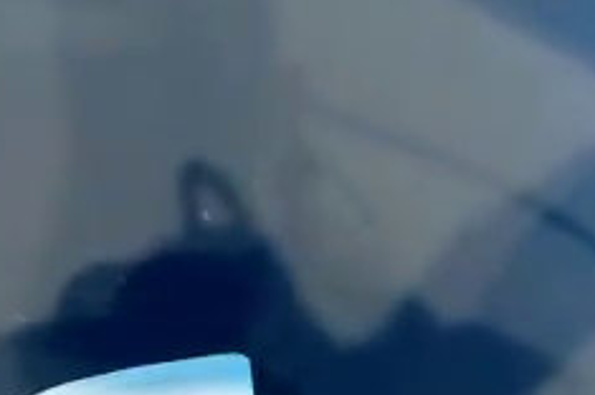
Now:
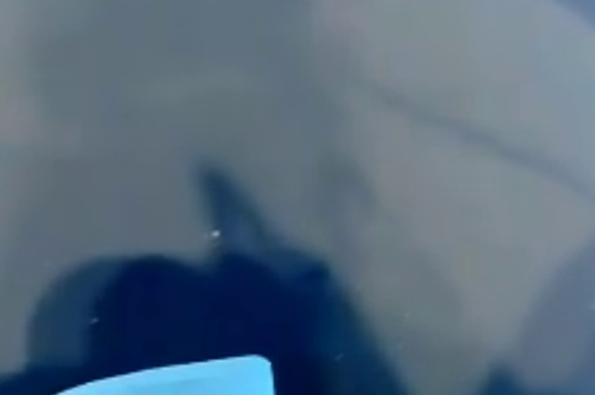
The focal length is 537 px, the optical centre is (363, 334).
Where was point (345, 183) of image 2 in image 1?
[304, 178]
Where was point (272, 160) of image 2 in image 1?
[252, 162]
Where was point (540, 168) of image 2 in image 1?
[458, 163]
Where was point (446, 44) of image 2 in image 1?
[387, 68]
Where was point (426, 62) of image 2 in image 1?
[369, 83]
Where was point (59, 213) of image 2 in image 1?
[99, 200]
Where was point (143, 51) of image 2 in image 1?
[157, 80]
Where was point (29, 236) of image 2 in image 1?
[76, 216]
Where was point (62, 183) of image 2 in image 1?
[100, 178]
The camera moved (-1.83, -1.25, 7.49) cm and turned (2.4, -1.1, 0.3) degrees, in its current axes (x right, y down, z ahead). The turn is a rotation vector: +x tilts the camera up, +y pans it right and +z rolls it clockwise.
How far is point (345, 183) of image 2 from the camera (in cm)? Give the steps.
Same point in image 1: (304, 178)
Lens distortion: small
Corrected for the turn = (304, 178) rotated by (-2.4, 1.1, -0.3) degrees = (314, 203)
Shift in x = 314 − 345 = -31 px
Pixels from centre = 314 − 363 = -49 px
Depth = (focal length × move right − pixels from centre × move ahead) / shift = (537 × (-1.83) − (-49) × 7.49) / (-31) = (-982.71 − (-367.01)) / (-31) = -615.7 / (-31) = 19.9 cm
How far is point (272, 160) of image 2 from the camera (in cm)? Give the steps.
Same point in image 1: (252, 162)
Lens distortion: too large to triangulate
Depth ≈ 18.3 cm
